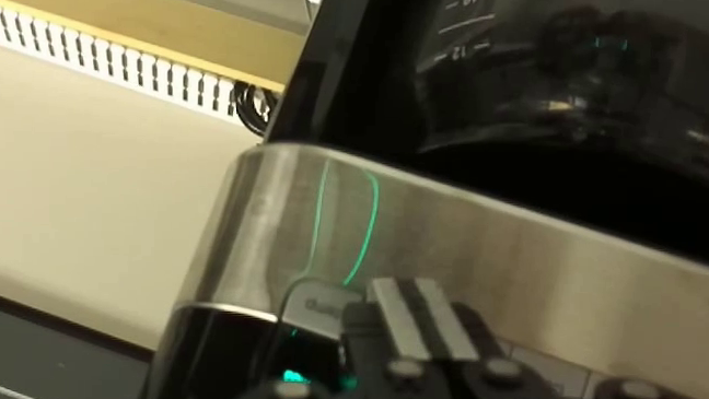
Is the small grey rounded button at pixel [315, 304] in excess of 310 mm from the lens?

No.

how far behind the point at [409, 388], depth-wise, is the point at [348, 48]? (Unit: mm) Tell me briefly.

Approximately 155 mm.

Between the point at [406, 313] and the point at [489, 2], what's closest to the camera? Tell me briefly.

the point at [406, 313]

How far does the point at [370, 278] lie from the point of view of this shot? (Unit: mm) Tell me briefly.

Roughly 179 mm.

